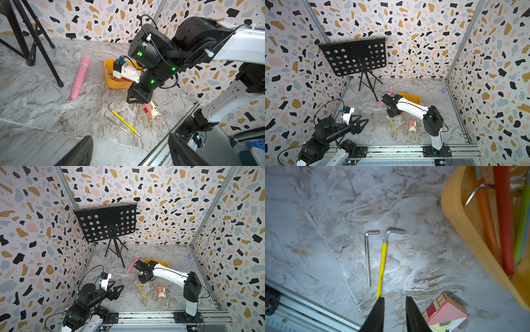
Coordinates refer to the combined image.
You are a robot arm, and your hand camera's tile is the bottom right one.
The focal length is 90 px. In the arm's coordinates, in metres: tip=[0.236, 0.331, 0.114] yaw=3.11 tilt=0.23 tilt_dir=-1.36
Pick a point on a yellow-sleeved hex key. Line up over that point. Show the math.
Yellow-sleeved hex key: at (382, 259)
Spot straight below the gripper: (399, 263)
Gap right in the picture ≈ -0.031 m
Gap up in the picture ≈ 0.010 m
Picture right, in the arm's axes = (cos(yaw), sin(yaw)) = (cos(3.11), sin(3.11)) = (-1.000, 0.032)
Picture up, in the arm's axes = (-sin(yaw), cos(yaw)) = (-0.032, -1.000)
Move = gap right · picture right + gap up · picture up = -0.031 · (-1.000, 0.032) + 0.010 · (-0.032, -1.000) = (0.031, -0.011) m
New position = tip + move = (0.236, 0.331) + (0.031, -0.011) = (0.267, 0.320) m
Distance to move = √(0.031² + (-0.011)²) = 0.033 m
Lined up before the move (within 0.02 m)? 0.033 ≥ 0.02, so no
